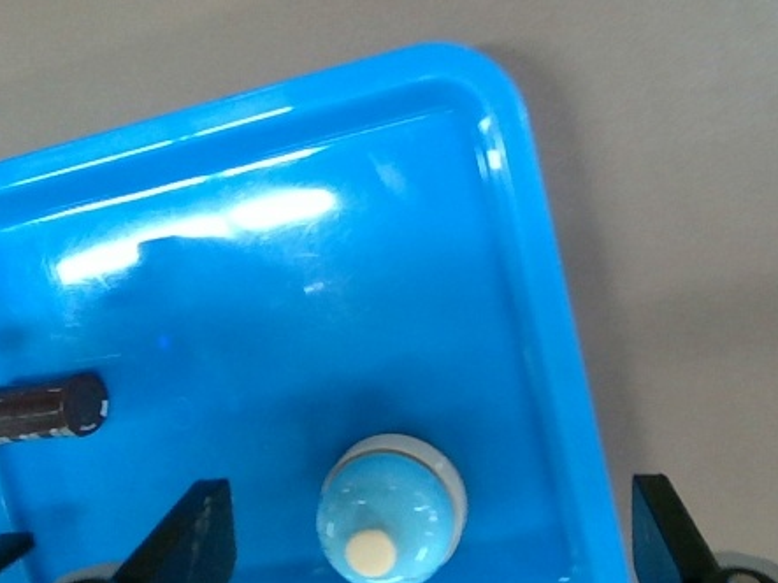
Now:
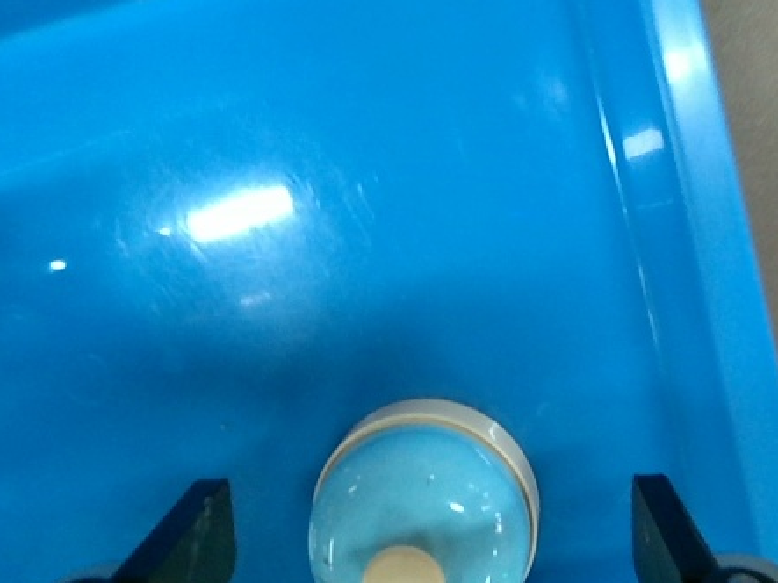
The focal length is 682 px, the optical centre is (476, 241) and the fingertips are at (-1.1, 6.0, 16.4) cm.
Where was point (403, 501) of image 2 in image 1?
[372, 502]
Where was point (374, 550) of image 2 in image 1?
[354, 531]
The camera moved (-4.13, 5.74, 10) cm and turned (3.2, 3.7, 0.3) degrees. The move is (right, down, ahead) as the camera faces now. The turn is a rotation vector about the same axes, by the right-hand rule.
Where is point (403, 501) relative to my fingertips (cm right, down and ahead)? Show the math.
Match in image 1: (372, 502)
Lens distortion: small
With the camera's turn undone = (372, 502) rotated by (-3.2, -3.7, -0.3) degrees = (325, 551)
Shift in x = 325 - 403 = -78 px
Pixels from centre = 325 - 476 = -151 px
Depth = (focal length * move right - pixels from centre * move ahead) / shift = (682 * (-4.13) - (-151) * 10) / (-78) = (-2816.66 - (-1510)) / (-78) = -1306.66 / (-78) = 16.8 cm
Right of the camera = (x - centre x) * depth / focal length = (403 - 476) * 16.8 / 682 = -1.8 cm
Down from the camera = (y - centre y) * depth / focal length = (501 - 241) * 16.8 / 682 = 6.4 cm
Offset = (right, down, depth) - fingertips = (-1.8, 6.4, 16.8) - (-1.1, 6.0, 16.4) = (-0.7, 0.4, 0.4) cm
Between the fingers? yes
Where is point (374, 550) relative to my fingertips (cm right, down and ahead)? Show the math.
Match in image 1: (354, 531)
Lens distortion: small
With the camera's turn undone = (354, 531) rotated by (-3.2, -3.7, -0.3) degrees = (306, 582)
Shift in x = 306 - 374 = -68 px
Pixels from centre = 306 - 476 = -170 px
Depth = (focal length * move right - pixels from centre * move ahead) / shift = (682 * (-4.13) - (-170) * 10) / (-68) = (-2816.66 - (-1700)) / (-68) = -1116.66 / (-68) = 16.4 cm
Right of the camera = (x - centre x) * depth / focal length = (374 - 476) * 16.4 / 682 = -2.5 cm
Down from the camera = (y - centre y) * depth / focal length = (550 - 241) * 16.4 / 682 = 7.4 cm
Offset = (right, down, depth) - fingertips = (-2.5, 7.4, 16.4) - (-1.1, 6.0, 16.4) = (-1.4, 1.4, 0.0) cm
Between the fingers? maybe
